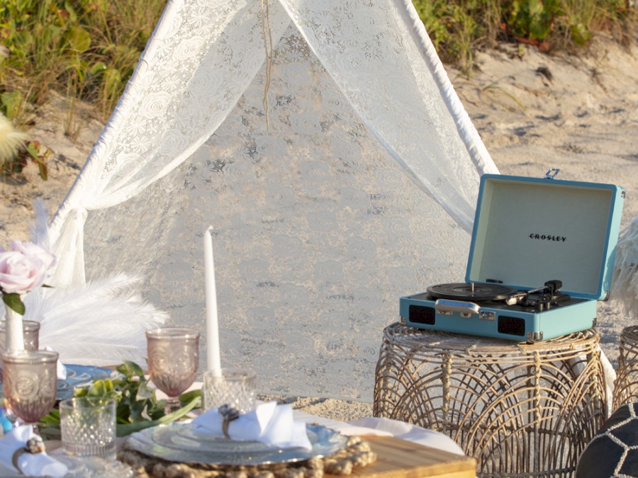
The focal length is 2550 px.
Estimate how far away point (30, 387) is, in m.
4.085
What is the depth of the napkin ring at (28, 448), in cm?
399.1
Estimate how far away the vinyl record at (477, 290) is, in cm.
492.3
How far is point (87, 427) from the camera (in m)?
3.988
